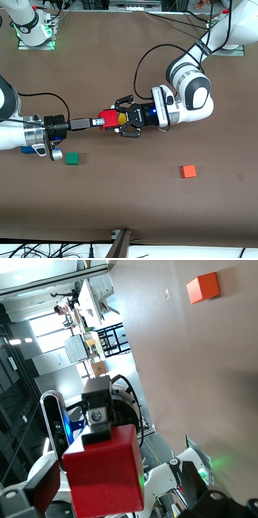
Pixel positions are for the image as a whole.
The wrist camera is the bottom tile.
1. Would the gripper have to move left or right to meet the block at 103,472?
Left, as far as I can tell.
